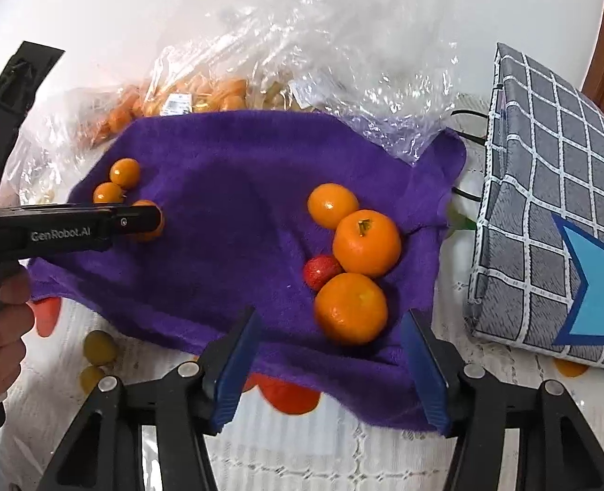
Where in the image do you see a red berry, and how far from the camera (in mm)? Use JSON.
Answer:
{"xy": [322, 271], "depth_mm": 170}

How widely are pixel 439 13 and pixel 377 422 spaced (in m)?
0.267

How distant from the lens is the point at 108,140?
346 mm

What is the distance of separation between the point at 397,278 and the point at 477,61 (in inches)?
14.81

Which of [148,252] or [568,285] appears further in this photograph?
[148,252]

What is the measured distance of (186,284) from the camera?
0.640 feet

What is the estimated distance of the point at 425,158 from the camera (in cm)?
19.2

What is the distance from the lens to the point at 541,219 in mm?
171

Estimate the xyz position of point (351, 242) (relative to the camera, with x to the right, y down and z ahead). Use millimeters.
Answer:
(28, -1, 164)

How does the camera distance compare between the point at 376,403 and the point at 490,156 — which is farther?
the point at 490,156

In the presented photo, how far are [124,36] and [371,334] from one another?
550 millimetres

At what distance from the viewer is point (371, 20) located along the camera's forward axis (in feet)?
0.634

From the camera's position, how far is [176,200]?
246mm

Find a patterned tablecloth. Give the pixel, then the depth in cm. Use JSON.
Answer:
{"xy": [349, 461], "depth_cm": 12.5}

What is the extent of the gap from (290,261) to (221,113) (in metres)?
0.178

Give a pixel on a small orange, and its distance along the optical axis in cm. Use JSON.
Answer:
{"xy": [333, 205], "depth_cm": 18.9}

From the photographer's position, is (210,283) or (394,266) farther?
(210,283)

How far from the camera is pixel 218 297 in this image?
0.611 feet

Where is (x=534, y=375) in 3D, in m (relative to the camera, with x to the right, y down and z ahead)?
(0.147, 0.086, 0.128)

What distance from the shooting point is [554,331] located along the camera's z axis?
12.2cm
